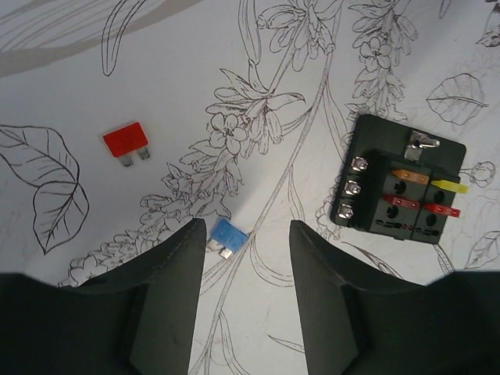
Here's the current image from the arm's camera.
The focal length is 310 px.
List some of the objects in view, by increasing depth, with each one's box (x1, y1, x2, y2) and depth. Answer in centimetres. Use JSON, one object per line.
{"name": "red blade fuse", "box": [103, 122, 150, 166], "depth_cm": 15.4}
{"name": "yellow blade fuse", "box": [392, 170, 429, 184], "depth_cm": 17.0}
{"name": "red blade fuse", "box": [384, 195, 420, 209], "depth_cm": 17.2}
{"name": "yellow blade fuse", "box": [431, 180, 468, 194], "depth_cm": 17.8}
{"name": "blue blade fuse", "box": [207, 220, 248, 259], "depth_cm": 17.9}
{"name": "black fuse box", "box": [331, 115, 466, 244], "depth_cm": 17.9}
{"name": "red blade fuse", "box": [424, 204, 460, 218], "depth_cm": 18.0}

